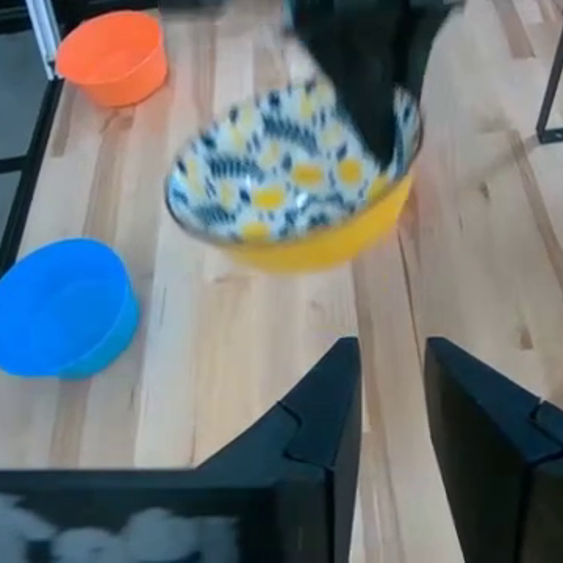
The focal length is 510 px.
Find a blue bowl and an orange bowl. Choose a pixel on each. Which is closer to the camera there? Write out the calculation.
Blue bowl: pixel (61, 313), depth: about 44.0 cm
Orange bowl: pixel (110, 60), depth: about 58.7 cm
Compare the depths: 44.0 < 58.7
Closer to the camera: blue bowl
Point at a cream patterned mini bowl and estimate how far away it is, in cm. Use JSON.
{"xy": [276, 174], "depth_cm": 28.8}
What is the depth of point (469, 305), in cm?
40.8
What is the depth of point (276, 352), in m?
0.406
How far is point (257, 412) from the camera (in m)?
0.385
